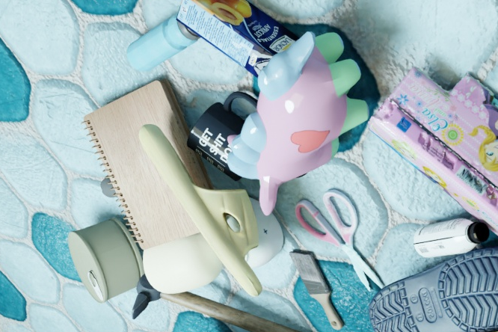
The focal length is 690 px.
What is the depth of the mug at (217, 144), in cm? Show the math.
Edge pixels: (244, 92), (227, 175)
Real span across the view: about 11.0 cm
Apparent span = sqrt((244 - 227)^2 + (175 - 92)^2) = 85 px
Distance from the camera = focal length * real span / apparent span = 690 * 11.0 / 85 = 89.3 cm
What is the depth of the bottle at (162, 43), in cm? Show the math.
Edge pixels: (130, 63), (186, 27)
Real span across the view: about 8.4 cm
Apparent span = sqrt((186 - 130)^2 + (63 - 27)^2) = 67 px
Distance from the camera = focal length * real span / apparent span = 690 * 8.4 / 67 = 86.5 cm
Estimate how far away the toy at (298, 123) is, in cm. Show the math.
Edge pixels: (231, 170), (353, 60)
Real span across the view: about 18.3 cm
Apparent span = sqrt((353 - 231)^2 + (170 - 60)^2) = 164 px
Distance from the camera = focal length * real span / apparent span = 690 * 18.3 / 164 = 77.0 cm
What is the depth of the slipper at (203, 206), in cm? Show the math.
Edge pixels: (147, 124), (262, 290)
Real span across the view: about 26.3 cm
Apparent span = sqrt((262 - 147)^2 + (290 - 124)^2) = 202 px
Distance from the camera = focal length * real span / apparent span = 690 * 26.3 / 202 = 89.8 cm
